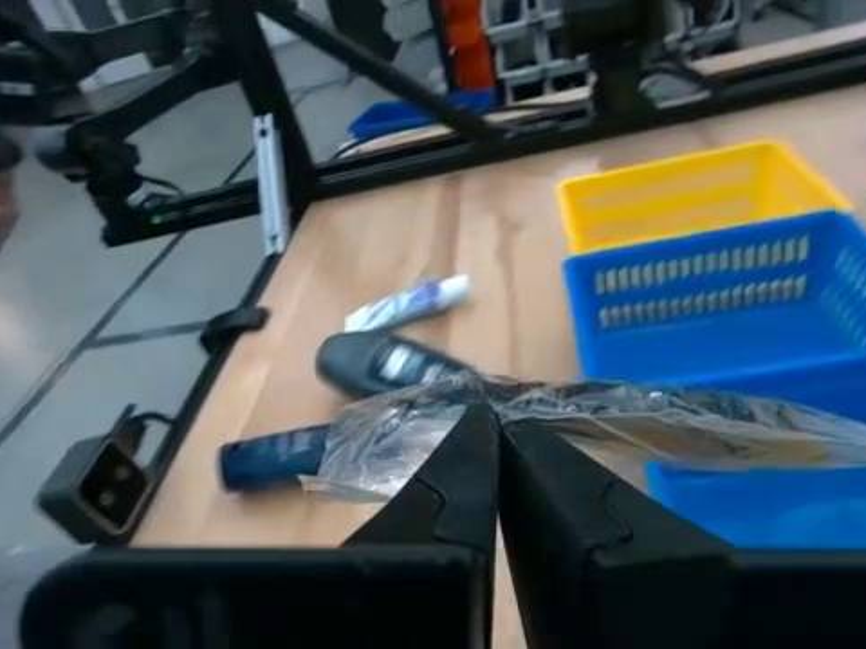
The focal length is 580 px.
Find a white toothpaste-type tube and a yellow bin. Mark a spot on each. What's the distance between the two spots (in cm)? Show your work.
White toothpaste-type tube: at (428, 298), depth ≈ 43.0 cm
Yellow bin: at (738, 186), depth ≈ 41.4 cm
Difference in the image plane ≈ 23.6 cm
Depth difference = 43.0 − 41.4 = 1.6 cm
Total distance = √(difference in the image plane² + depth difference²) = √(23.6² + 1.6²) = 23.7 cm
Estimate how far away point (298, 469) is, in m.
0.33
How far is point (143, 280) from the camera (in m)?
2.84
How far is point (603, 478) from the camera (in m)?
0.07
